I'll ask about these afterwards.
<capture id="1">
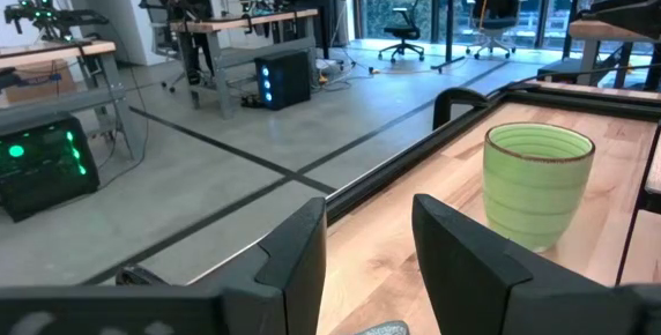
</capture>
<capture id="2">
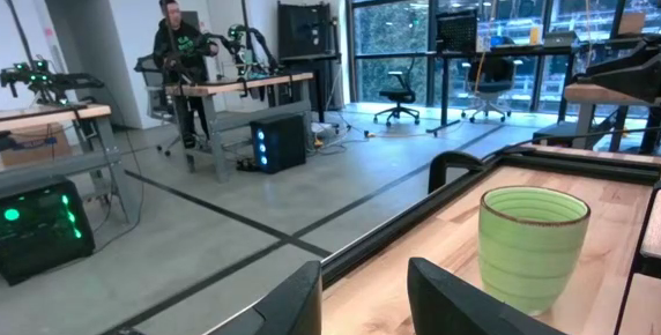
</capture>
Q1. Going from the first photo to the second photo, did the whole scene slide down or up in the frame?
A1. Down

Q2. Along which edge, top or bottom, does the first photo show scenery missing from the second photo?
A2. Bottom

